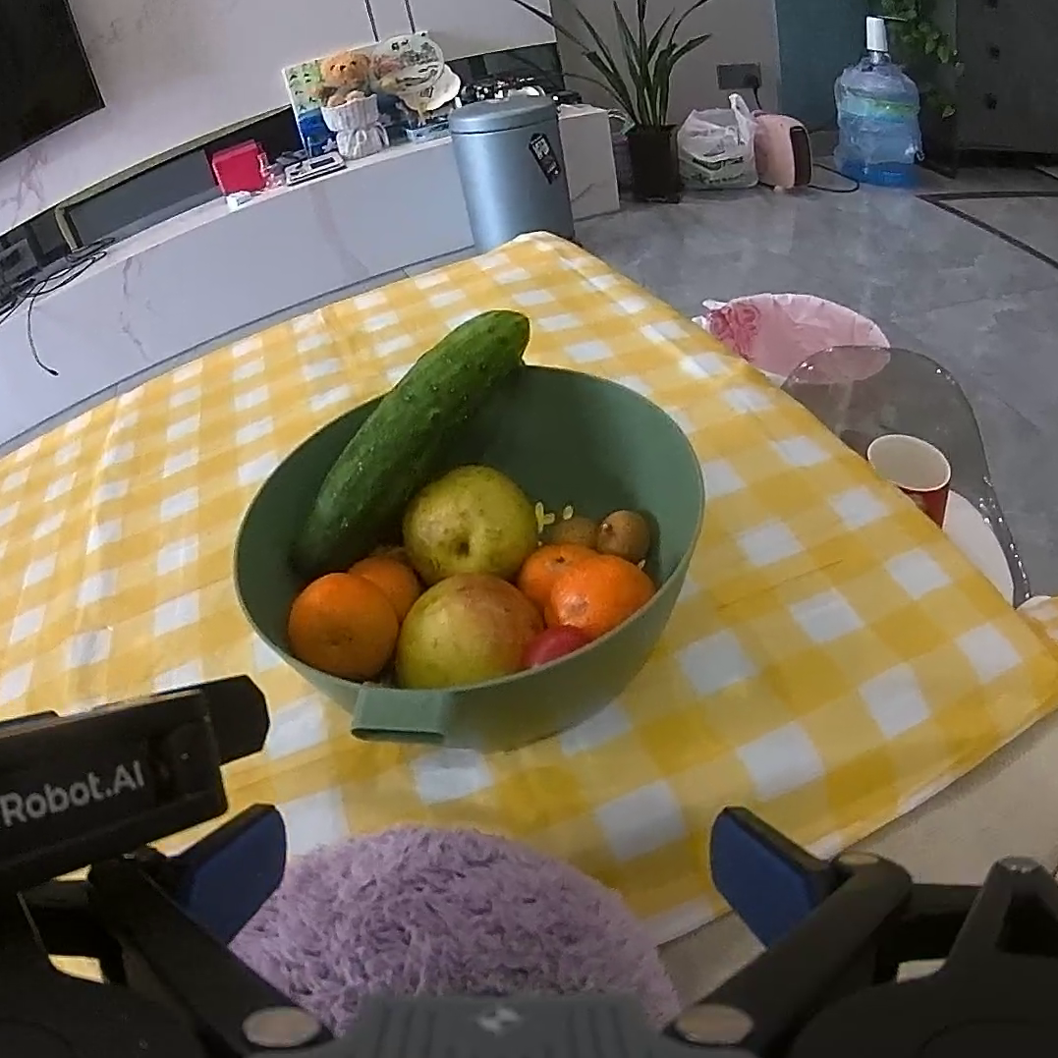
Input: How much is the distance from the yellow checked cloth located at (835, 667) to the dark green cucumber located at (393, 455)?
a: 8.6 inches
b: 3.0 inches
c: 6.0 inches
d: 4.2 inches
Output: a: 8.6 inches
Input: How wide is the dark green cucumber located at (393, 455), so I know how far to open the claw?
a: 3.1 inches
b: 6.2 inches
c: 0.7 inches
d: 1.5 inches
Output: d: 1.5 inches
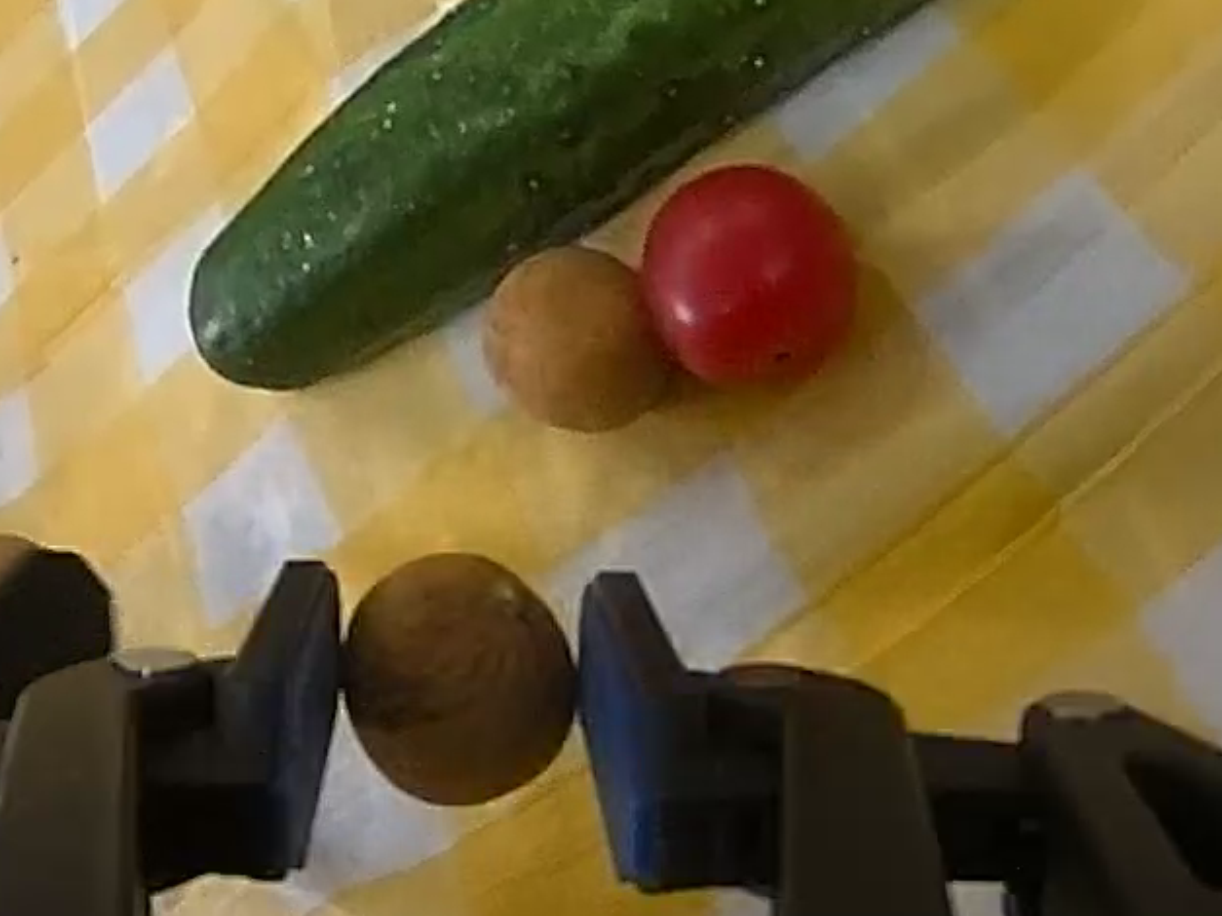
Input: How wide is the small red tomato located at (751, 262), so I know how far to open the claw?
a: 1.1 inches
b: 0.6 inches
c: 0.3 inches
d: 2.1 inches
Output: a: 1.1 inches
